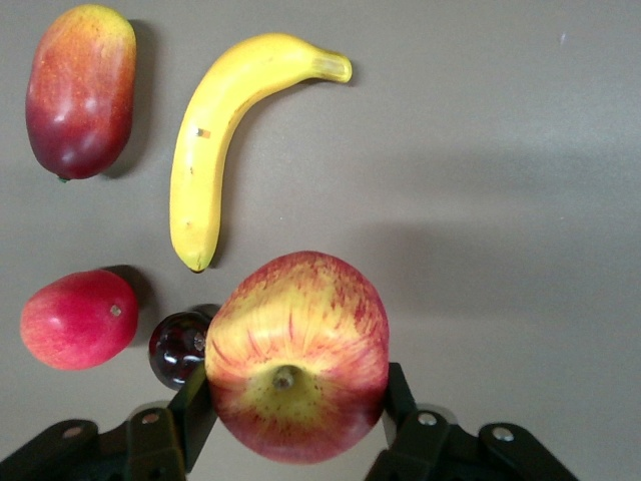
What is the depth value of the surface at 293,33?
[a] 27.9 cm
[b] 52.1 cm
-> a
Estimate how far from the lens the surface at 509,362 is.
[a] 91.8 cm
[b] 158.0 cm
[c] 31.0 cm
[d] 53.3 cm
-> c
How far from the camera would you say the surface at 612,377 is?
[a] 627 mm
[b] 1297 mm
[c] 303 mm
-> c
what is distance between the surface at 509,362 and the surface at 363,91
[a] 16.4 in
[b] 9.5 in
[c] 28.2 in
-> b
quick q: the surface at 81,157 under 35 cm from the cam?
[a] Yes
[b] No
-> a
